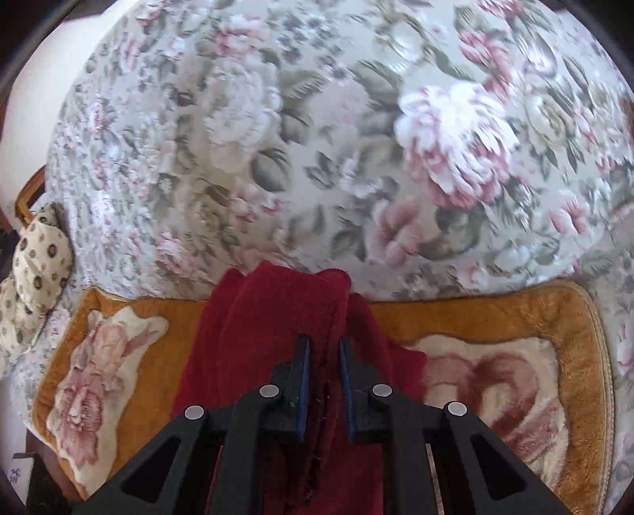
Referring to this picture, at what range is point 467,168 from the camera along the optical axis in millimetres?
172

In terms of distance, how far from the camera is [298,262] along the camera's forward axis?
0.265 metres

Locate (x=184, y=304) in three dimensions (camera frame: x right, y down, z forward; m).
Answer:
(-0.226, 0.038, 0.365)

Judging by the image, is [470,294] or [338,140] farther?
[470,294]

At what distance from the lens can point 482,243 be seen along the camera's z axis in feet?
0.637

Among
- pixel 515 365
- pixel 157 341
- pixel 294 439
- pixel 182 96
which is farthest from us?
pixel 157 341

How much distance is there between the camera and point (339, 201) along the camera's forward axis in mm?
222

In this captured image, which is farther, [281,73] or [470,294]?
[470,294]

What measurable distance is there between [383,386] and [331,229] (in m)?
0.181

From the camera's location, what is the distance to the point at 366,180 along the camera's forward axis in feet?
0.679

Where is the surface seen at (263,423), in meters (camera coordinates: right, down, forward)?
(-0.017, 0.044, 0.066)

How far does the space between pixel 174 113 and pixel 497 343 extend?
1.502 feet

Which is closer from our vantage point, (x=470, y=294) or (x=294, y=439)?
(x=294, y=439)

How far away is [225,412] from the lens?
7.1 centimetres

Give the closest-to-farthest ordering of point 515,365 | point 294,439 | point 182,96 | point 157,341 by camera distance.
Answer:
point 294,439, point 515,365, point 182,96, point 157,341

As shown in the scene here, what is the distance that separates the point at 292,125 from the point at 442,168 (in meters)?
0.147

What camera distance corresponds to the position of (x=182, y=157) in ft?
0.808

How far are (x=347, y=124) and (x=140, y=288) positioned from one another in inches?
18.37

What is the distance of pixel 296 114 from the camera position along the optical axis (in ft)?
0.647

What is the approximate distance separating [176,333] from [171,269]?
0.100 meters

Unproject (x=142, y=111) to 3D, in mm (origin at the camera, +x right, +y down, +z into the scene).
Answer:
(-255, -247, 217)

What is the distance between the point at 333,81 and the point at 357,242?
0.541ft

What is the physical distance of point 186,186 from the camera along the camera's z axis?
26.0 cm
